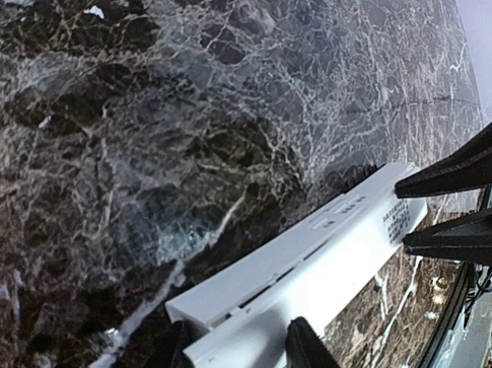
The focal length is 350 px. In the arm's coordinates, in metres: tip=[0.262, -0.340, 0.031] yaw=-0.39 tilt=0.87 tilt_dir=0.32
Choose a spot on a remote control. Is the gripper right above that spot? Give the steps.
Remote control: pixel (323, 260)
Spot straight below the gripper: (240, 333)
Offset right in the picture ≈ 0.030 m
Offset up in the picture ≈ 0.018 m
Picture right, in the arm's axes = (cos(yaw), sin(yaw)) = (cos(-0.39), sin(-0.39)) = (0.925, -0.380)
Picture up, in the arm's axes = (-sin(yaw), cos(yaw)) = (0.380, 0.925)
Move = offset right · picture right + offset up · picture up = 0.030 · (0.925, -0.380) + 0.018 · (0.380, 0.925) = (0.035, 0.005) m
Target = tip + move = (0.262, -0.340) + (0.035, 0.005) = (0.297, -0.335) m
Length of the move = √(0.035² + 0.005²) = 0.035 m
Lined up (within 0.02 m)? 0.035 ≥ 0.02, so no
